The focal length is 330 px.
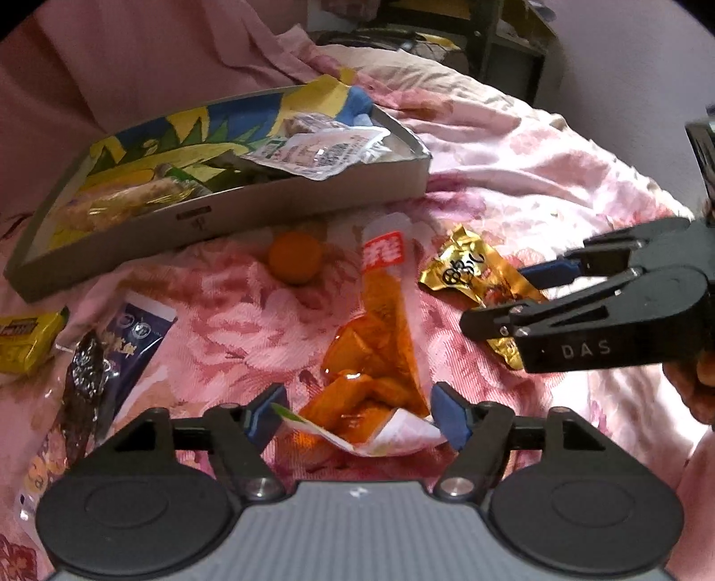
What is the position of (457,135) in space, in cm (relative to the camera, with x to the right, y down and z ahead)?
(11.4, -20.6, 33.9)

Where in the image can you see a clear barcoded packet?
(317,154)

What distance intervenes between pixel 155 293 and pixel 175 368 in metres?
0.057

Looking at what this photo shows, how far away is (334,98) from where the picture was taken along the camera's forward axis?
34.7 cm

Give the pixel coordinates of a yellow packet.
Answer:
[26, 342]

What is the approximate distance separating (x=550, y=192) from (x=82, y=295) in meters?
0.442

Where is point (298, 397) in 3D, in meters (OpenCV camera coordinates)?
(-0.031, 0.043, 0.160)

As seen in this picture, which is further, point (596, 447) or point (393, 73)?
point (393, 73)

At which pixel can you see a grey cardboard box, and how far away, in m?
(277, 203), 0.206 m

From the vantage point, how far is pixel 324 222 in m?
0.233

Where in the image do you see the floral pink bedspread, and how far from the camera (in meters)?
(527, 178), 0.299 meters

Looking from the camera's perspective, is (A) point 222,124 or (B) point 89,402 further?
(A) point 222,124

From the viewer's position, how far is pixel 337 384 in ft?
0.471

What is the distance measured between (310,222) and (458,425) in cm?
17.8

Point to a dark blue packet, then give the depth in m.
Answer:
(133,333), 0.166 m

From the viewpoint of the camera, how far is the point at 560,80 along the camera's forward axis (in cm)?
118.6

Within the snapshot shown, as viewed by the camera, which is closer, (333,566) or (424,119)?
(333,566)

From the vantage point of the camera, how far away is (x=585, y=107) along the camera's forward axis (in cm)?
116.1

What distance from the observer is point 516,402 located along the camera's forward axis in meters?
0.166

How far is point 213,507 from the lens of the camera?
0.050 m

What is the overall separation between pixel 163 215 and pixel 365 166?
13.5cm

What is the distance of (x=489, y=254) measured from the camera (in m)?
0.222

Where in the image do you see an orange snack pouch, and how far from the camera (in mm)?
(375, 357), 148 mm
